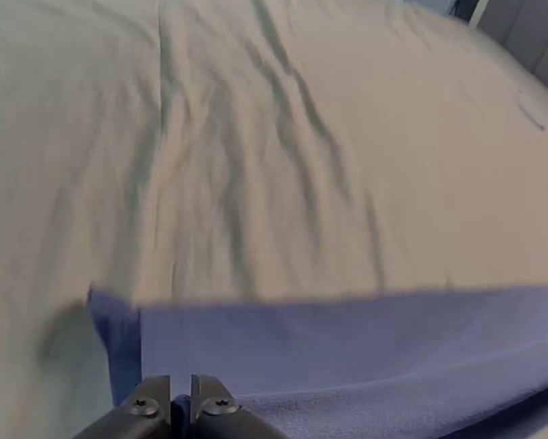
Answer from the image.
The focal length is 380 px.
The distance from the camera to the spot at pixel (x=39, y=303) is 197 mm.
Of the two, the spot at pixel (x=277, y=62) and the spot at pixel (x=181, y=112), the farther is the spot at pixel (x=277, y=62).
The spot at pixel (x=264, y=97) lies at roughly 407 mm from the camera.
The spot at pixel (x=160, y=96) sits 356 mm from the camera.
The z-distance from the camera to the spot at pixel (x=339, y=15) is 710 mm.
The image puts the spot at pixel (x=377, y=261) at a depth of 307 mm.
